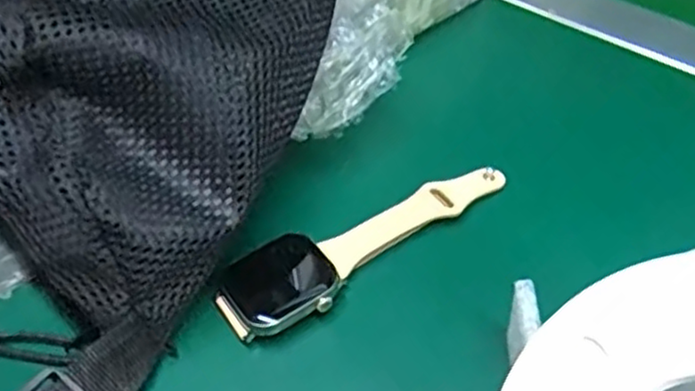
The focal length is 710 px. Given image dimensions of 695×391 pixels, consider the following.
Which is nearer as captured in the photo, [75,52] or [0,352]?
[75,52]

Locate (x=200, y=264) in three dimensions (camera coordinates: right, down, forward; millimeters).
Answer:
(-54, 25, 262)

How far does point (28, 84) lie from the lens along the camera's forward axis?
23.7 centimetres

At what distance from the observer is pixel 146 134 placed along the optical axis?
0.831ft

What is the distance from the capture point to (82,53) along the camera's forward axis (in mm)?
237

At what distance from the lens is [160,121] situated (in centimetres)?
25.2

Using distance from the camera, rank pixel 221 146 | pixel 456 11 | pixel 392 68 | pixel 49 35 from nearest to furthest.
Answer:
pixel 49 35 → pixel 221 146 → pixel 392 68 → pixel 456 11

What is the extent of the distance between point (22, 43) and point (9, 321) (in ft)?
0.380

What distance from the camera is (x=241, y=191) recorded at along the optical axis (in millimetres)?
261

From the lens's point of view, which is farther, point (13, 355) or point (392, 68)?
point (392, 68)

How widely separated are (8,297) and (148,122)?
0.104 metres

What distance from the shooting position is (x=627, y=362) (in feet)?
0.415

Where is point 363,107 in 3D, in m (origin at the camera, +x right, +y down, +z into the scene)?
(0.007, -0.039, 0.315)

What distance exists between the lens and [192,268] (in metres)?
0.259

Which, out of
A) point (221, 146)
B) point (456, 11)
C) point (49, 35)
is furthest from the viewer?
point (456, 11)

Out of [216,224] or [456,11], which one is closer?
[216,224]

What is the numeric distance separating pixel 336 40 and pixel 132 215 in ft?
0.460

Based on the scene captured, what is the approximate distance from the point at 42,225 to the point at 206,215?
53mm

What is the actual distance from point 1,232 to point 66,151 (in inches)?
2.53

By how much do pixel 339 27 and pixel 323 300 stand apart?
5.36 inches

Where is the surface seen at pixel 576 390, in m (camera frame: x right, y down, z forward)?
(0.043, 0.036, 0.131)

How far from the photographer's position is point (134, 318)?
25.1 cm

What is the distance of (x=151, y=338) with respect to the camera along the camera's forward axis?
0.257 m
